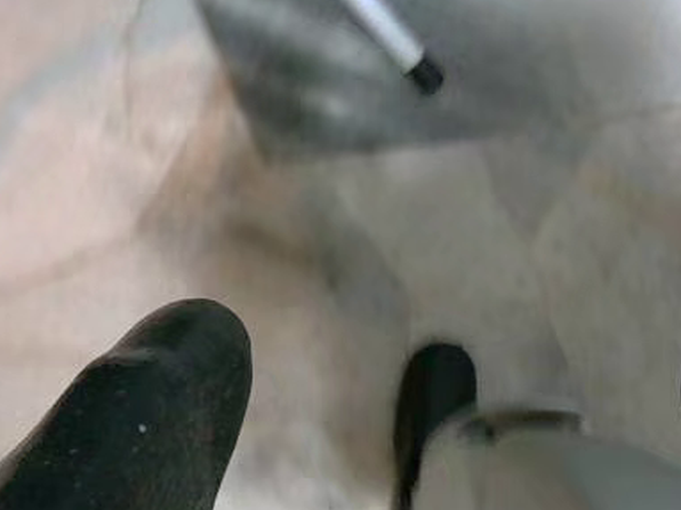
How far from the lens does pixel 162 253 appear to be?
0.648 metres

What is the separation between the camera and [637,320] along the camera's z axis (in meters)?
0.621

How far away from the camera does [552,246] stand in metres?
0.630

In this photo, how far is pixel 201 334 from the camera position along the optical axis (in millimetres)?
92

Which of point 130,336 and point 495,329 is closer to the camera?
point 130,336

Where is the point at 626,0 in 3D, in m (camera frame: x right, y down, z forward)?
(0.261, -0.233, 0.643)

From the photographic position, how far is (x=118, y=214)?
653 millimetres

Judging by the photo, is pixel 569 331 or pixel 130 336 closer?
pixel 130 336

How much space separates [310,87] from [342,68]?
0.109 feet

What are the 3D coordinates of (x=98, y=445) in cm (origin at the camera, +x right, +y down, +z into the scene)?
(-2.1, 1.7, 6.6)

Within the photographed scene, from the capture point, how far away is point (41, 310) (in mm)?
647

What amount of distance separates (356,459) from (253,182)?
257mm

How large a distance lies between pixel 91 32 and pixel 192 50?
8.9cm

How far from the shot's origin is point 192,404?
80 millimetres

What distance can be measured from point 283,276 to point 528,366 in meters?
0.228

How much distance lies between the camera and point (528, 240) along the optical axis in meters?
0.631

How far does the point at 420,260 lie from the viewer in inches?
24.97

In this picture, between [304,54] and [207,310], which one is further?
[304,54]

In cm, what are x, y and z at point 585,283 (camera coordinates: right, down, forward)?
(21.8, 2.5, 62.6)

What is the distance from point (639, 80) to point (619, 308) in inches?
8.18

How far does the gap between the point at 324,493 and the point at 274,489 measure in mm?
43
